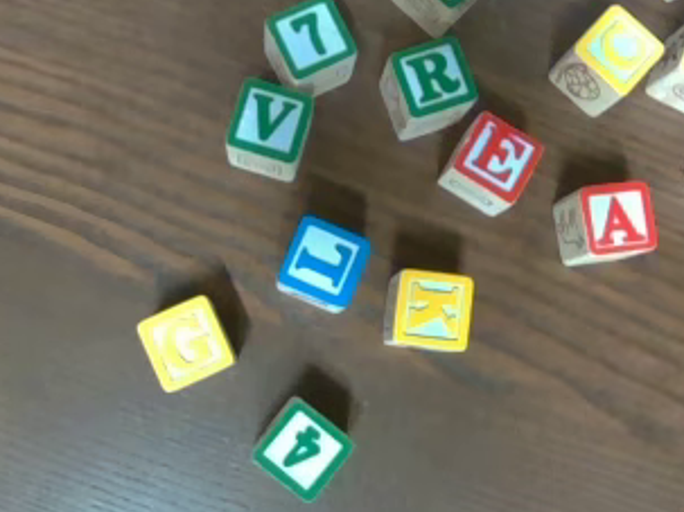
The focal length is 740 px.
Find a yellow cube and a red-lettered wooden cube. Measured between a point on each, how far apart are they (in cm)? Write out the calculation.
Yellow cube: pixel (186, 341), depth ≈ 28.9 cm
Red-lettered wooden cube: pixel (490, 168), depth ≈ 30.0 cm
Difference across the image ≈ 14.1 cm
Depth difference = 30.0 - 28.9 = 1.1 cm
Straight-line distance = √(difference across the image² + depth difference²) = √(14.1² + 1.1²) = 14.1 cm
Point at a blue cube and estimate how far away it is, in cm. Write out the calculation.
Position in the image: (321, 276)
Edge pixels: (310, 301), (340, 228)
Size in pixels = √((340 - 310)² + (301 - 228)²) = 79 px
Real size ≈ 3.2 cm
Distance from the camera = focal length · real size / size in pixels = 740 · 3.2 / 79 = 30.0 cm
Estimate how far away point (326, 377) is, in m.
0.320
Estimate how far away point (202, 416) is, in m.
0.316
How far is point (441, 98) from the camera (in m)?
0.301
